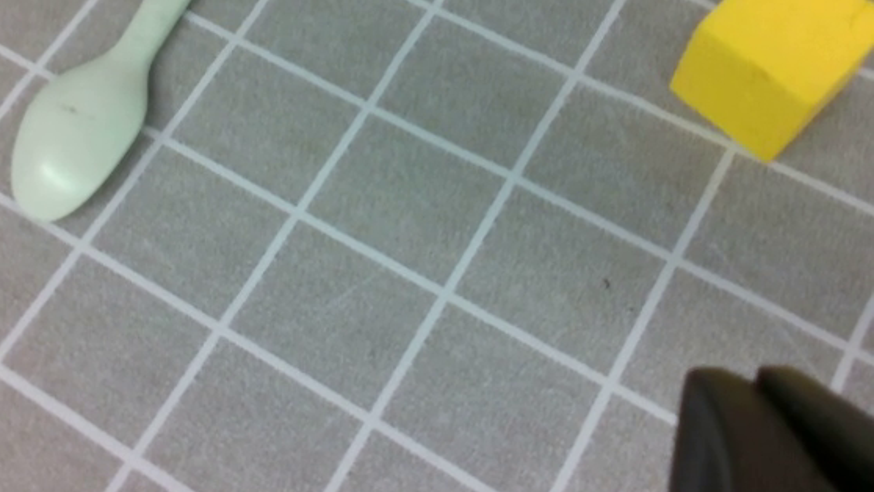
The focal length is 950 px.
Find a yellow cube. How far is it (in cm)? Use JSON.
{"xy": [788, 50], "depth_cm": 24.2}
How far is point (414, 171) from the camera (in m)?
0.27
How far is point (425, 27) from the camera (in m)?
0.29
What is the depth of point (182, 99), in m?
0.29
